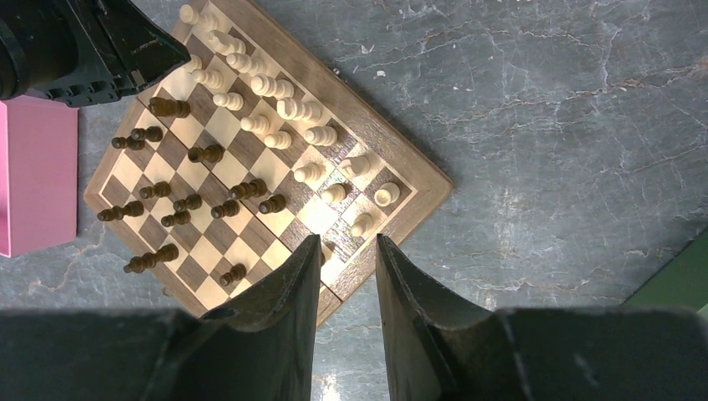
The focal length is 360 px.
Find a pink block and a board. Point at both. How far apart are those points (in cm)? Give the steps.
Pink block: pixel (37, 121), depth ≈ 37.6 cm
Board: pixel (251, 238), depth ≈ 34.5 cm
Gap in the image plane ≈ 26.4 cm
Depth gap = 37.6 - 34.5 = 3.1 cm
Total distance = √(gap in the image plane² + depth gap²) = √(26.4² + 3.1²) = 26.6 cm
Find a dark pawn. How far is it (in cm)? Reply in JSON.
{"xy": [274, 205], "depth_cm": 31.5}
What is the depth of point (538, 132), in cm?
28.3
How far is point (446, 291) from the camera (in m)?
0.088
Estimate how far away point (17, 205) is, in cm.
37.6
